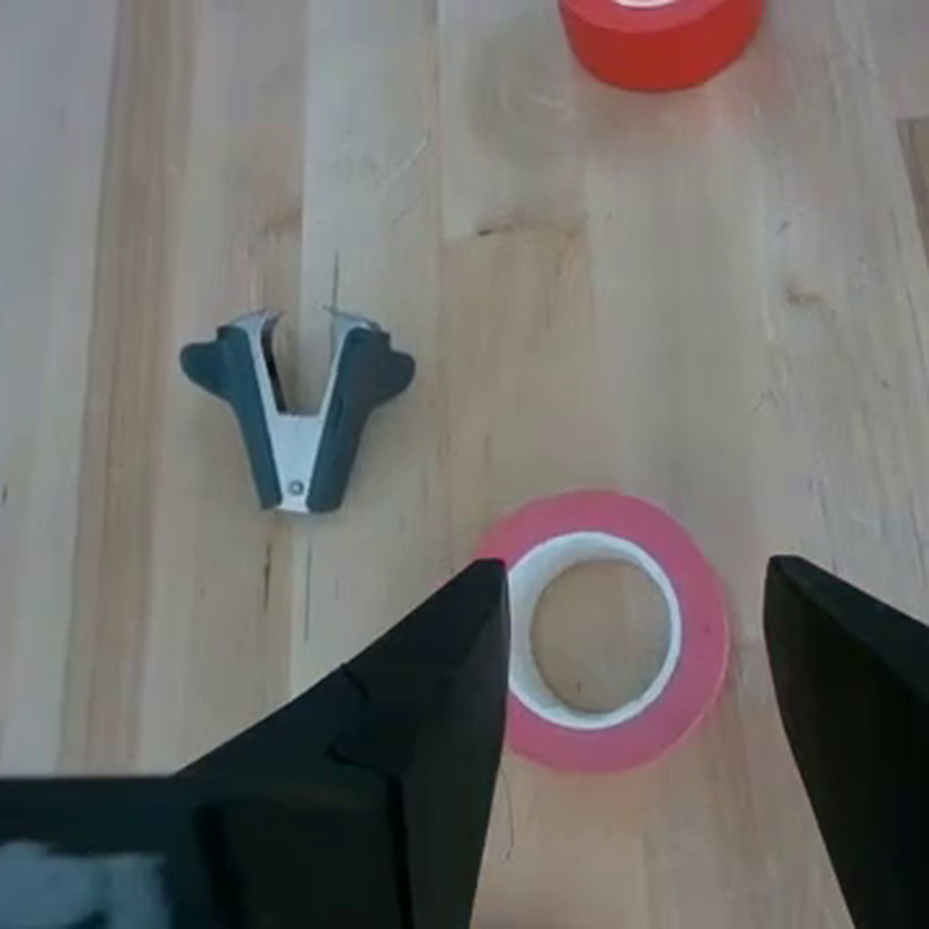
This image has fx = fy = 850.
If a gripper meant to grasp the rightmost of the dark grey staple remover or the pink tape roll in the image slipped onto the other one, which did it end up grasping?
the dark grey staple remover
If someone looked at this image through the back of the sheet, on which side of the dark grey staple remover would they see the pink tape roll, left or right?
left
